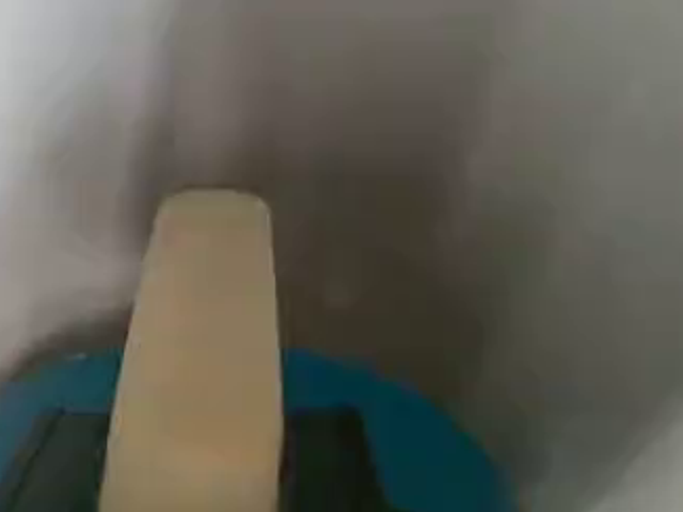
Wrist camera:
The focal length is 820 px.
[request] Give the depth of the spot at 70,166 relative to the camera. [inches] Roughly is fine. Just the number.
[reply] 9
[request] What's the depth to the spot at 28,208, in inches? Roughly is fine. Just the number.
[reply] 10
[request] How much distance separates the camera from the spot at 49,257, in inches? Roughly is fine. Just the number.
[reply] 10
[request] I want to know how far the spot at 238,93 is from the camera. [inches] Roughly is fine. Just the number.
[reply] 9
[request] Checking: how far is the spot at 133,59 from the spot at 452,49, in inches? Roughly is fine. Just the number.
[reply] 4
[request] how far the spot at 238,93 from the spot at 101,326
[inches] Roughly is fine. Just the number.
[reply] 4
